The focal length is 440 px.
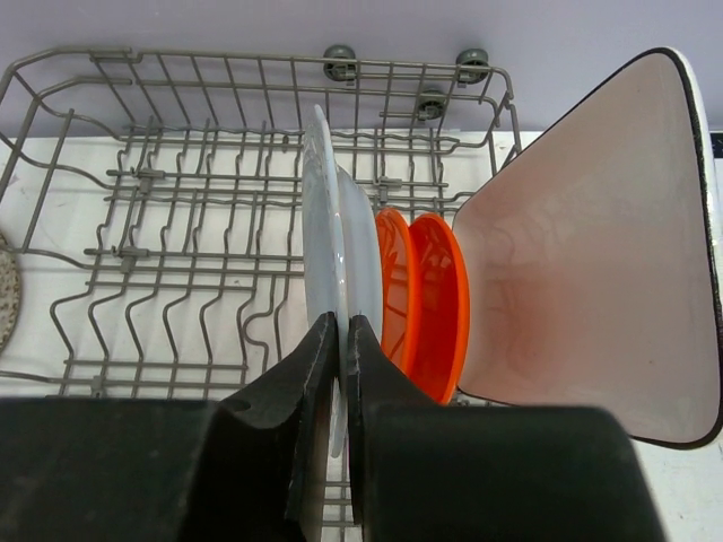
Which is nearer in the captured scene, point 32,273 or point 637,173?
point 637,173

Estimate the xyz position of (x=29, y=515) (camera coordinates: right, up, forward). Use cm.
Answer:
(-2.2, -1.6, 2.9)

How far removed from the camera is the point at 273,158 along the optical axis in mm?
450

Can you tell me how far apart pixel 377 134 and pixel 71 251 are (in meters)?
0.317

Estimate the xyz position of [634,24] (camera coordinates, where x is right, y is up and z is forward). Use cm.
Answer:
(23.2, 21.6, 37.3)

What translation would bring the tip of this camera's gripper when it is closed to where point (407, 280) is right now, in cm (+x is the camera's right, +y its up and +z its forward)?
(3.2, 1.5, 10.5)

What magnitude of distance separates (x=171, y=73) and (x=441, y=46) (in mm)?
246

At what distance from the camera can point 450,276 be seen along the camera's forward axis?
0.255 meters

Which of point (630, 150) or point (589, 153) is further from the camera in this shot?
point (589, 153)

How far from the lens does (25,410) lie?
0.110 ft

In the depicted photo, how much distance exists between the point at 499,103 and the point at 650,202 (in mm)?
288

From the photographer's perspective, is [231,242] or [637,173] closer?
[637,173]

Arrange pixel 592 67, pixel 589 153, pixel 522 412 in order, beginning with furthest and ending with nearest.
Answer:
1. pixel 592 67
2. pixel 589 153
3. pixel 522 412

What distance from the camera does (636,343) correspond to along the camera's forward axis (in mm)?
176

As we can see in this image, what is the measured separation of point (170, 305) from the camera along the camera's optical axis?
1.174 ft

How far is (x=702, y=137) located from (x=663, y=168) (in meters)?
0.018

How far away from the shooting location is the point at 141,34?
1.200 feet

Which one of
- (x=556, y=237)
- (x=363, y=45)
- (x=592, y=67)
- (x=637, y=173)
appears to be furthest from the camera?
(x=592, y=67)

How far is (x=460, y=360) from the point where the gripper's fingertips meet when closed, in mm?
119

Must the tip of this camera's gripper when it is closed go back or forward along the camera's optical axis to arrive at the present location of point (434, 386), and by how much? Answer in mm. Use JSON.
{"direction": "forward", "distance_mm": 102}

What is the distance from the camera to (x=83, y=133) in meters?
0.448

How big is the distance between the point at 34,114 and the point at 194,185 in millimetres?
150

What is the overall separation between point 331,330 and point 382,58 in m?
0.351

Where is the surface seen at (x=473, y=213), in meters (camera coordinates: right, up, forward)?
(0.087, 0.049, 0.344)

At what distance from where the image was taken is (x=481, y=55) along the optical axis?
15.46 inches

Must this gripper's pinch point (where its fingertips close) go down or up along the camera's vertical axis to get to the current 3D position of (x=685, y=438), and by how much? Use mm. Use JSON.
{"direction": "down", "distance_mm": 39}

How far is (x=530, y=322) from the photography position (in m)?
0.254
